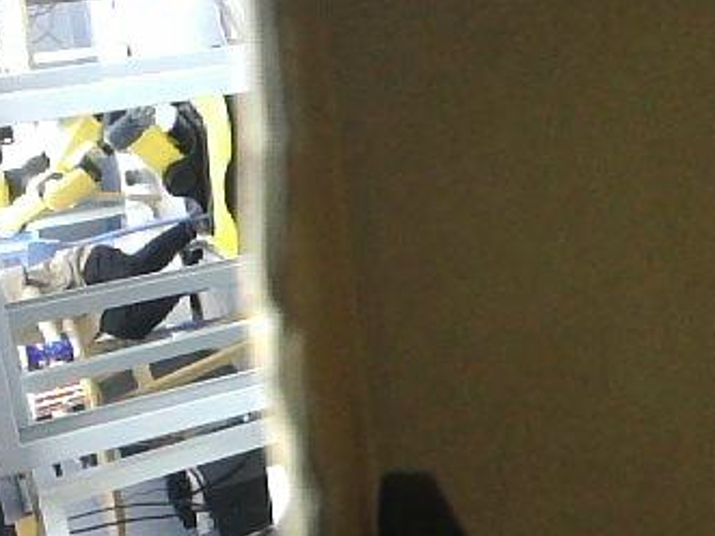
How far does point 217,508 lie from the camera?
4050 millimetres

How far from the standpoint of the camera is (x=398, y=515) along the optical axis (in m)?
0.10

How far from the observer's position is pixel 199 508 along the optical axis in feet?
13.32

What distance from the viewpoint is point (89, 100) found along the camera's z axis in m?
1.40

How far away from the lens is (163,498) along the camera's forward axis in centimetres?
410.0
